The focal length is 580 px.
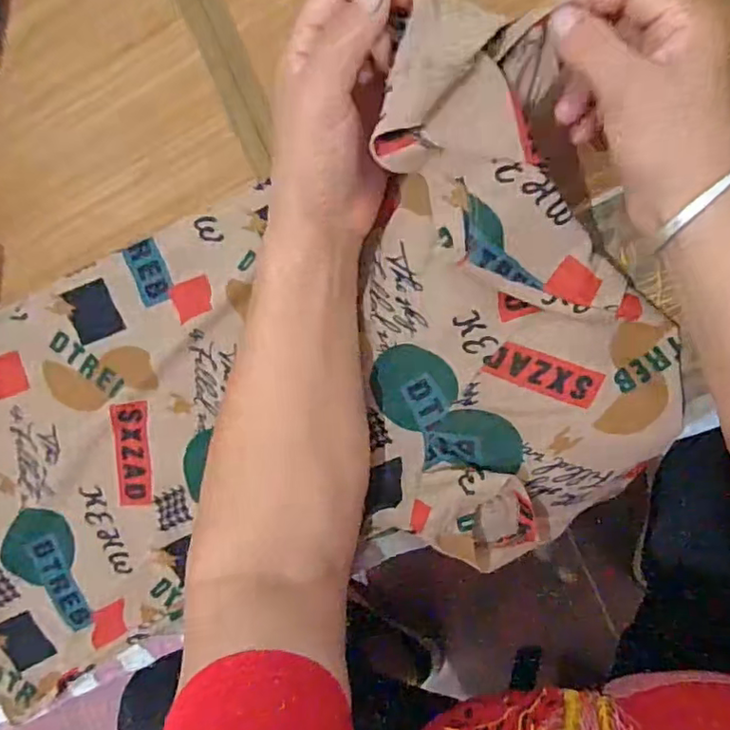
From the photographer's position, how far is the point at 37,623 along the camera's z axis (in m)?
0.415

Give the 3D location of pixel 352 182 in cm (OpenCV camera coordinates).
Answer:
(-0.3, -8.9, 31.6)

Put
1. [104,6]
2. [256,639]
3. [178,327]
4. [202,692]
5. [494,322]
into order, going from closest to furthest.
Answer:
[202,692] → [256,639] → [494,322] → [178,327] → [104,6]

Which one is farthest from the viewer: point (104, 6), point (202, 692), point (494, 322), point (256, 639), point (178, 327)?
point (104, 6)

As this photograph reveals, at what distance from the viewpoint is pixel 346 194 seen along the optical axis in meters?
0.316

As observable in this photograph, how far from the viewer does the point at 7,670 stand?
41.8 cm

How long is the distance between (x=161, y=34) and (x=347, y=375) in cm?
25.9

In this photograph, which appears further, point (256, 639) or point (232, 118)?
point (232, 118)

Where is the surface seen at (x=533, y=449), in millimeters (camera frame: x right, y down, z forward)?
(102, 52, 336)

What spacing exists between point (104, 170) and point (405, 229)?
22.0 centimetres

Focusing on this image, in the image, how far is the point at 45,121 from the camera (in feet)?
1.458

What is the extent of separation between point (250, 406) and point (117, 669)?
0.252 meters

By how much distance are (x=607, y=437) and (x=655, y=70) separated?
0.595 feet

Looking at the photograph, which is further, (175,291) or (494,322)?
(175,291)

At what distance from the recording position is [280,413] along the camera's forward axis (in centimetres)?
33.0

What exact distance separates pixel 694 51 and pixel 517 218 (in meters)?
0.103

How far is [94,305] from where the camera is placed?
421 millimetres

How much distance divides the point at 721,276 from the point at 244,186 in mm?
287

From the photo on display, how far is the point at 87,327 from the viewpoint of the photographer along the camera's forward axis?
42.3 cm

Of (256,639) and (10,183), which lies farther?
(10,183)

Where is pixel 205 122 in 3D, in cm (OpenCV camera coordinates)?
(-9.7, -14.9, 41.7)

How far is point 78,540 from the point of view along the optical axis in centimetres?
41.5

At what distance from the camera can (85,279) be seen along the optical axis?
422 millimetres
